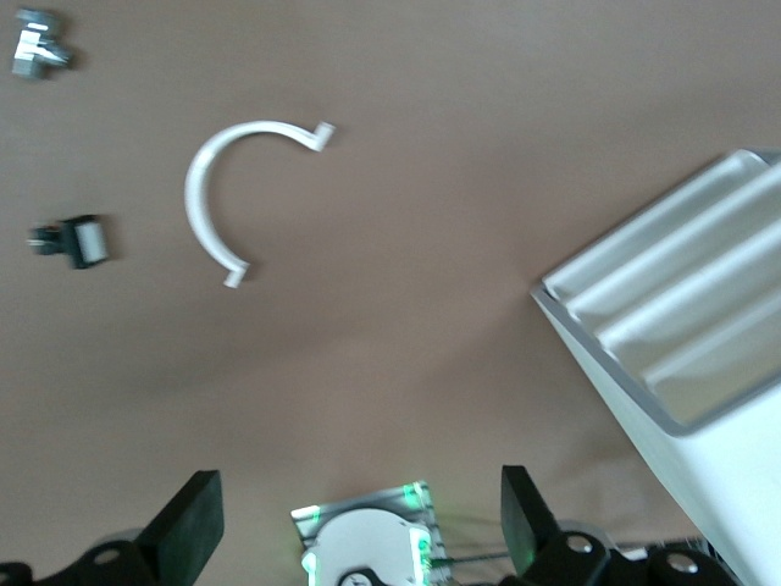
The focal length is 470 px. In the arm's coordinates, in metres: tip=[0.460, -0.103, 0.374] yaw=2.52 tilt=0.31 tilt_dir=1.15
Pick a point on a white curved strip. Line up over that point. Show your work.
White curved strip: at (197, 183)
Going straight down, the gripper lands at: (360, 224)
Error right in the picture ≈ -0.160 m
Error up in the picture ≈ 0.052 m
Picture right, in the arm's axes = (cos(yaw), sin(yaw)) = (cos(2.52), sin(2.52)) = (-0.813, 0.582)
Picture up, in the arm's axes = (-sin(yaw), cos(yaw)) = (-0.582, -0.813)
Move = error right · picture right + error up · picture up = -0.160 · (-0.813, 0.582) + 0.052 · (-0.582, -0.813) = (0.100, -0.135) m
New position = tip + move = (0.460, -0.103) + (0.100, -0.135) = (0.560, -0.238) m
Distance to move = √(0.100² + (-0.135)²) = 0.168 m
Lined up before the move (within 0.02 m)? 0.168 ≥ 0.02, so no
